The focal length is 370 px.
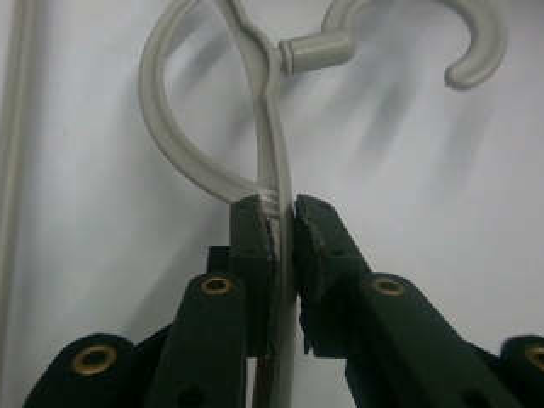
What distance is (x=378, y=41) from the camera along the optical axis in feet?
0.653

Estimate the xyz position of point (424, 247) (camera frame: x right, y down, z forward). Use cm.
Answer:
(5.9, 1.7, 14.8)

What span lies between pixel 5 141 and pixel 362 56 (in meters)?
0.173

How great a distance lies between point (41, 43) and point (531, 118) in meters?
0.243

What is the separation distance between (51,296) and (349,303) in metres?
0.106

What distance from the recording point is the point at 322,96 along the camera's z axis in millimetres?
178

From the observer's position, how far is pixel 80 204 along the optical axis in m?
0.140

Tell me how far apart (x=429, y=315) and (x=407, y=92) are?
14.6 cm

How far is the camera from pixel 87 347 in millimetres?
56

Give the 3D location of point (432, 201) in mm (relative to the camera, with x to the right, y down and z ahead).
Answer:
(66, -1, 158)

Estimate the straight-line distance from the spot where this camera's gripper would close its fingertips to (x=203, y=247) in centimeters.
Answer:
3.8

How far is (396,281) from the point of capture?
7.4cm

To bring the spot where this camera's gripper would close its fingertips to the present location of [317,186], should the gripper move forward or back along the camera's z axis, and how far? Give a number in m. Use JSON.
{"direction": "forward", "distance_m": 0.041}

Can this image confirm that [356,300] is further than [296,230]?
No

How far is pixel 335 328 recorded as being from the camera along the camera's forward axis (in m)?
0.078

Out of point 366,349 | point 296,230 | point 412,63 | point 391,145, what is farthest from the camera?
point 412,63

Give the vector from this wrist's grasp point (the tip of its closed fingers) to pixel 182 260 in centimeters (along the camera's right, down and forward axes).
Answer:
(-3.5, 1.4, 2.1)

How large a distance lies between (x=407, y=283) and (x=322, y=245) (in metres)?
0.018

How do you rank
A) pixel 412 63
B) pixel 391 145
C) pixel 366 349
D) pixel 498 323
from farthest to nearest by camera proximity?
pixel 412 63, pixel 391 145, pixel 498 323, pixel 366 349

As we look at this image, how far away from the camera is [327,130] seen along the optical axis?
169 millimetres

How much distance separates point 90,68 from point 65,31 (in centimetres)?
3.2

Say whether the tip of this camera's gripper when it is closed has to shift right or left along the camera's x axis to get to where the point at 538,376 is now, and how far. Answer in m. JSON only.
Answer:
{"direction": "right", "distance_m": 0.036}

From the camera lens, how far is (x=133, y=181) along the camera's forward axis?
14.8 centimetres

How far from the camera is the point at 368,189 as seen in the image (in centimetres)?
15.7

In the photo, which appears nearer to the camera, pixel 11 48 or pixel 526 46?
pixel 11 48

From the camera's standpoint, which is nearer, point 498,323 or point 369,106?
point 498,323

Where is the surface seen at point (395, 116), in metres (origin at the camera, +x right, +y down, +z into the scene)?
(0.057, -0.041, 0.177)
